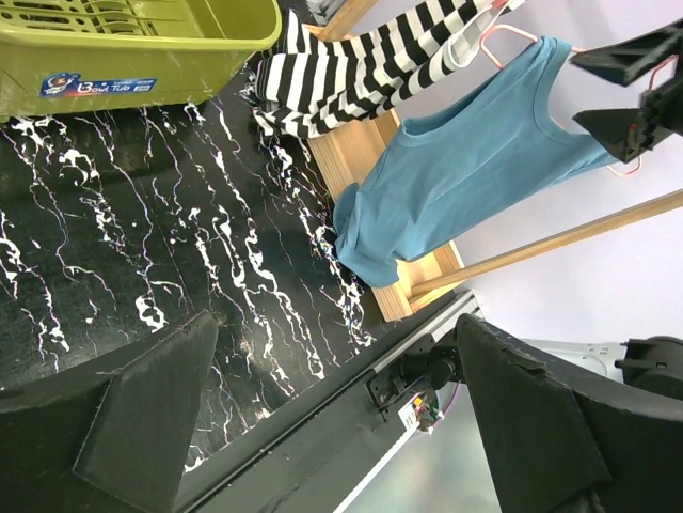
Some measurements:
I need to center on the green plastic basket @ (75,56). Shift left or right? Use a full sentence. Relative to my fingers, the green plastic basket @ (75,56) is on my left.
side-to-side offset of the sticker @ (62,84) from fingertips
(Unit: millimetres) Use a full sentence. The left-right offset of the sticker @ (62,84) with respect to the end effector is 282 millimetres left.
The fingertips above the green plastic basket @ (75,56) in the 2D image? No.
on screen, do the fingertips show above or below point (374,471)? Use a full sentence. In the photo, the fingertips are above point (374,471).
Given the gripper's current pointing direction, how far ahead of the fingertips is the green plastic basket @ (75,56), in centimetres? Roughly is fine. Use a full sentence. Looking down the gripper's axis, the fingertips are behind the green plastic basket @ (75,56) by 31 centimetres.
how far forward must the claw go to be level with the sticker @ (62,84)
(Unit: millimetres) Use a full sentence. Along the tool axis, the sticker @ (62,84) sits beyond the tool tip by 318 millimetres.
